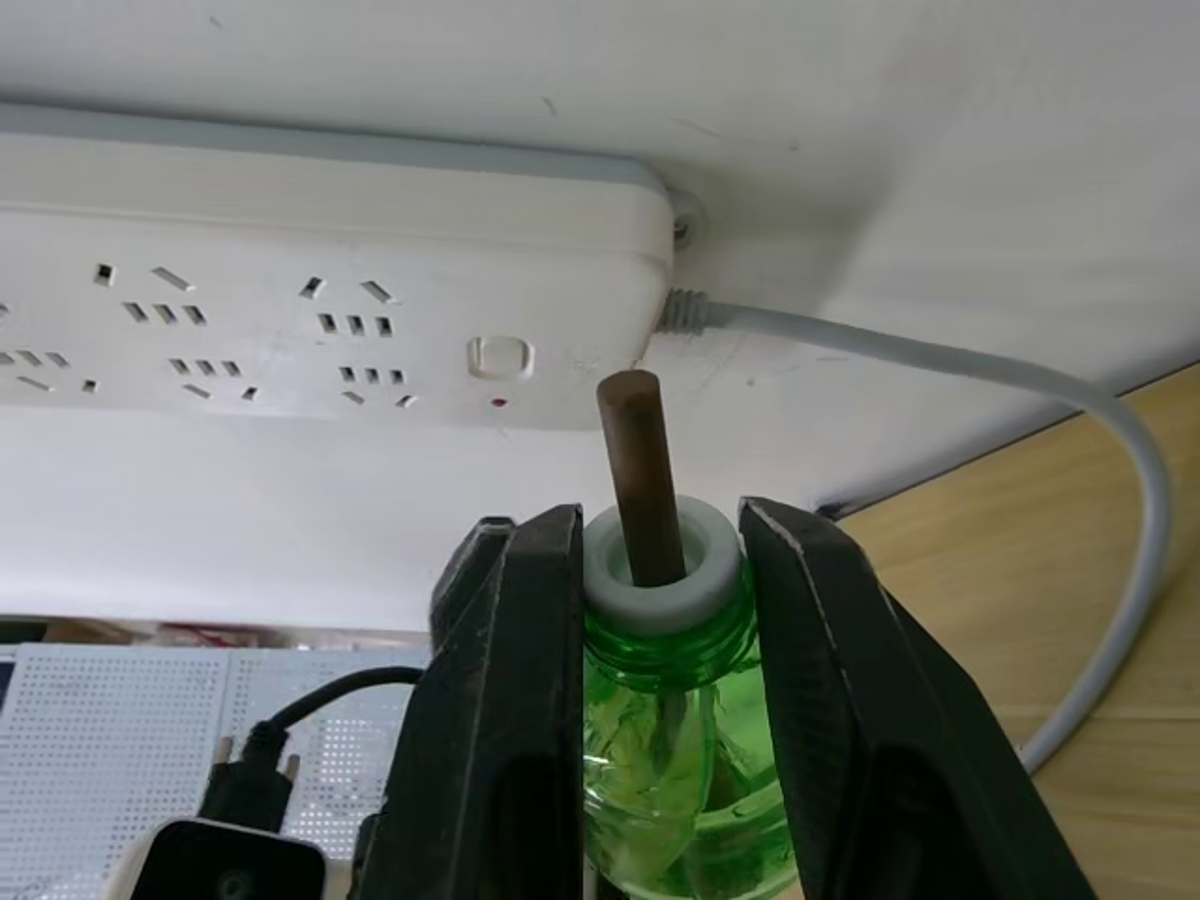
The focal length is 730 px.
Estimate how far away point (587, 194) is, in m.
0.15
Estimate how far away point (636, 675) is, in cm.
8.9
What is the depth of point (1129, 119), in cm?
14.3
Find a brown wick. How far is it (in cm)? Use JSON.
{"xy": [638, 475], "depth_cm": 8.6}
